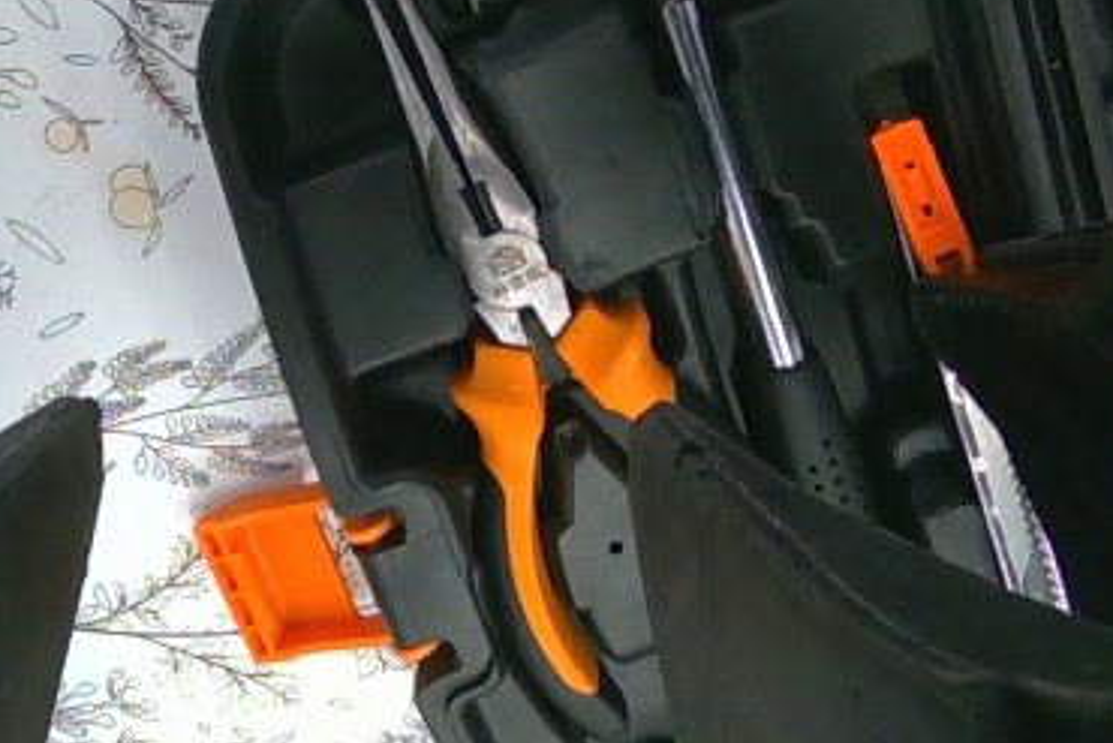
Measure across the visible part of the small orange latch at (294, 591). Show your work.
Actual size ≈ 3.9 cm
Opposite edges: (250, 497), (324, 652)
Apparent size = √((324 − 250)² + (652 − 497)²) = 172 px
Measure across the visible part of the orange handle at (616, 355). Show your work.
Actual size ≈ 1.5 cm
Opposite edges: (577, 374), (651, 340)
Apparent size = √((651 − 577)² + (374 − 340)²) = 81 px
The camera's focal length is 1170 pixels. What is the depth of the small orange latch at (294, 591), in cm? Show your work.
Distance = focal length × actual size / apparent size = 1170 × 3.9 / 172 = 26.5 cm
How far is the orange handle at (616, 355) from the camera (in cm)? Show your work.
Distance = focal length × actual size / apparent size = 1170 × 1.5 / 81 = 21.7 cm
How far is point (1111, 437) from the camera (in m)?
0.170
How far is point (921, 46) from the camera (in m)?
0.214
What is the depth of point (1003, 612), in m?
0.082
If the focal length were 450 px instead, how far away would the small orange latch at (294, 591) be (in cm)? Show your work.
Distance = focal length × actual size / apparent size = 450 × 3.9 / 172 = 10.2 cm
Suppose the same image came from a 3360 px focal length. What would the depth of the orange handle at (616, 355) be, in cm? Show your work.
Distance = focal length × actual size / apparent size = 3360 × 1.5 / 81 = 62.2 cm
